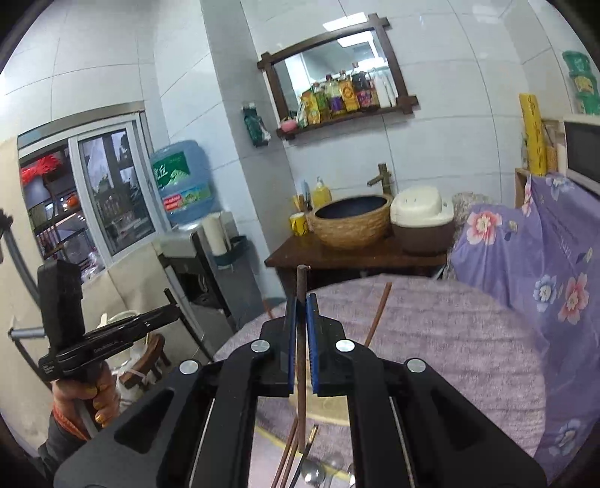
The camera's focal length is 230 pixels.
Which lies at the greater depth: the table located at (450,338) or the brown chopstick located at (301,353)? The table
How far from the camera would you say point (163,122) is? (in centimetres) 106.6cm
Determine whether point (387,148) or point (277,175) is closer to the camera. Point (387,148)
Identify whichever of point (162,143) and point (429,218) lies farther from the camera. Point (162,143)
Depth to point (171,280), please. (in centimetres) 112.3cm
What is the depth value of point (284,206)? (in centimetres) 125.6cm
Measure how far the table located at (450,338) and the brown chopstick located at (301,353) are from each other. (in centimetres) 44.8cm
